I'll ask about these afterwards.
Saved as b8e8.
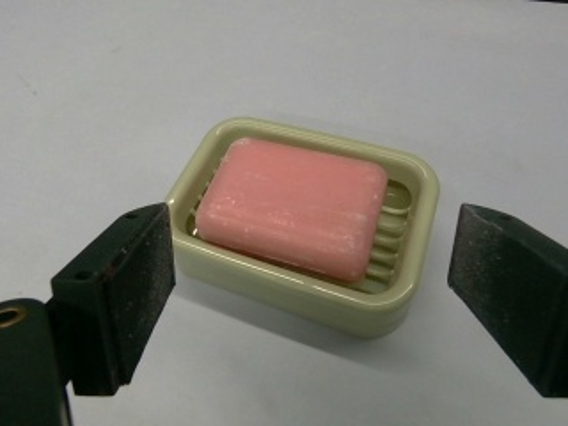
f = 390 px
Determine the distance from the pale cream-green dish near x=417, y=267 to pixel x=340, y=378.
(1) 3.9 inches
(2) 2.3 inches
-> (2) 2.3 inches
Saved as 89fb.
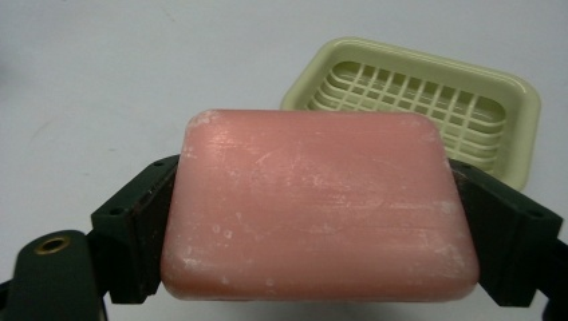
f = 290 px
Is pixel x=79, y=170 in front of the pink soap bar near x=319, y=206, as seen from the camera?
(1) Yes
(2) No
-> (2) No
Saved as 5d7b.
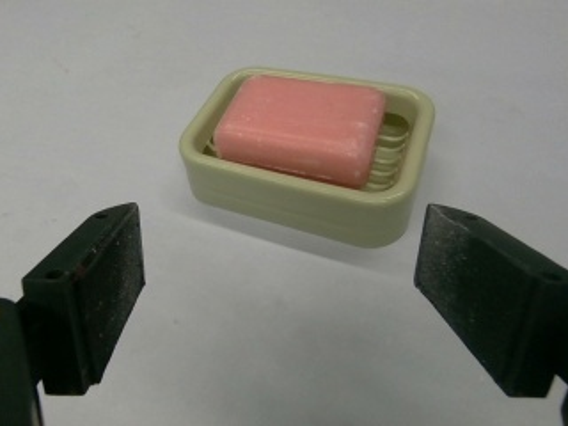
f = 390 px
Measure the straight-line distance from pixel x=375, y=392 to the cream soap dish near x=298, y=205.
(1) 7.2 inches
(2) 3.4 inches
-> (2) 3.4 inches
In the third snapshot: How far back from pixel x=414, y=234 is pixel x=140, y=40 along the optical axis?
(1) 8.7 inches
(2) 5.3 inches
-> (2) 5.3 inches
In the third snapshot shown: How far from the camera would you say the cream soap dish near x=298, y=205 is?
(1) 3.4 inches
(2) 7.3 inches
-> (2) 7.3 inches
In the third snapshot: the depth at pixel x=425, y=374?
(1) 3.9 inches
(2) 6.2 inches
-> (2) 6.2 inches
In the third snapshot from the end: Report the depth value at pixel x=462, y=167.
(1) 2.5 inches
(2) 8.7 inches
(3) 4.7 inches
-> (2) 8.7 inches
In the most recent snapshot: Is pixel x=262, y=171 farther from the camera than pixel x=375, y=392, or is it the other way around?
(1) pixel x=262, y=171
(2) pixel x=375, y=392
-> (1) pixel x=262, y=171
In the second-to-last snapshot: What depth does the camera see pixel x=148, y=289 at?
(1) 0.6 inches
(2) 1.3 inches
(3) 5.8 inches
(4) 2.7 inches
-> (4) 2.7 inches
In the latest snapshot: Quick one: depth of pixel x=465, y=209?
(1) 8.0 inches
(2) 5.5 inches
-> (1) 8.0 inches
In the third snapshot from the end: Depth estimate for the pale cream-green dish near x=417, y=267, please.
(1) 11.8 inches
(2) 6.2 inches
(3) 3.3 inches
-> (2) 6.2 inches
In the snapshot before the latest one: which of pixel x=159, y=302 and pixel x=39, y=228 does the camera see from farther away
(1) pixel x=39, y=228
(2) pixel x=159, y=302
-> (1) pixel x=39, y=228
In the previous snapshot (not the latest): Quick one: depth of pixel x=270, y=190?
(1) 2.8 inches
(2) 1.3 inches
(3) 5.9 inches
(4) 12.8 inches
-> (1) 2.8 inches
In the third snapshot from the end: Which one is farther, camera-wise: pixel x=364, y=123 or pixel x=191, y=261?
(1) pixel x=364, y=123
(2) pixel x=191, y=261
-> (1) pixel x=364, y=123
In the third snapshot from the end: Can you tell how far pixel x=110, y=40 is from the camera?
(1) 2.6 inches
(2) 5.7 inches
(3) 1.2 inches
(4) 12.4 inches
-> (4) 12.4 inches
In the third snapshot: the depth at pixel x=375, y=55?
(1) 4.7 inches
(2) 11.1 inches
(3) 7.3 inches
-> (2) 11.1 inches
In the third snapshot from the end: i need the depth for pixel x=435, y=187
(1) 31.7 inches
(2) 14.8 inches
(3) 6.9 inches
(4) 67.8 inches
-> (3) 6.9 inches
